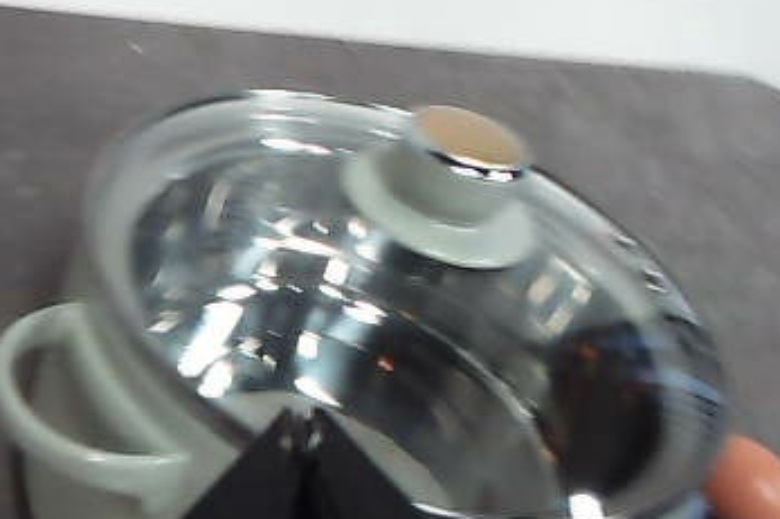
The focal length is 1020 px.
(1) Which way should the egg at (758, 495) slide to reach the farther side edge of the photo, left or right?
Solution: left
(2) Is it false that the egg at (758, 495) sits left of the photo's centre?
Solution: yes
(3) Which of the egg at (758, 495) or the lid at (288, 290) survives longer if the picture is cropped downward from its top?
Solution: the egg
